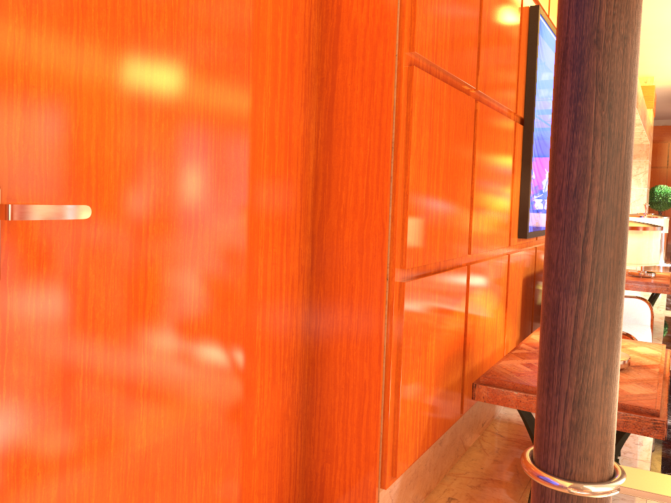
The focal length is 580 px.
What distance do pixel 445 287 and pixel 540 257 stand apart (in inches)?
83.2

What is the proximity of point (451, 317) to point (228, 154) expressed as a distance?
1353mm

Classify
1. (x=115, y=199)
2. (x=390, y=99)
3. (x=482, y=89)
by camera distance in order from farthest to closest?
(x=482, y=89), (x=390, y=99), (x=115, y=199)

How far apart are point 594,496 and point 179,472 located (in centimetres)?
173

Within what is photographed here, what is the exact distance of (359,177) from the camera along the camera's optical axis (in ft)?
7.11

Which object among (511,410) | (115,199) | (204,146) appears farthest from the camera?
(511,410)

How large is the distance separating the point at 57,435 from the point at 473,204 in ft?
6.82

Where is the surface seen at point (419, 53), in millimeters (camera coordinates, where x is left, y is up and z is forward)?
(-313, 651, 2161)

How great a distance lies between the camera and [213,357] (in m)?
1.83

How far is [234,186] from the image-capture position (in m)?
1.87

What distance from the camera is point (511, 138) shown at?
3413 millimetres

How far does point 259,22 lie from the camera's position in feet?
6.32

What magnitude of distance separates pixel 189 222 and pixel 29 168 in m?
0.51

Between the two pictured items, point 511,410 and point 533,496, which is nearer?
point 533,496

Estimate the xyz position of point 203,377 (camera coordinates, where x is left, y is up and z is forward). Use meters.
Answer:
(0.41, -0.46, 1.79)

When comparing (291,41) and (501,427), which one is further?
(501,427)

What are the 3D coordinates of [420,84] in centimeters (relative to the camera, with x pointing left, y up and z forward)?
(-32, 54, 218)

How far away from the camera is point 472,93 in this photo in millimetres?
2807

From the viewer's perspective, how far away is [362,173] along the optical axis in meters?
2.16

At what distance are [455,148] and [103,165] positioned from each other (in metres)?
1.59

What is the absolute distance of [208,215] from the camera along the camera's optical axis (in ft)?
5.80

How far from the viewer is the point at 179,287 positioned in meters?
1.68

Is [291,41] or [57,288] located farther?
[291,41]
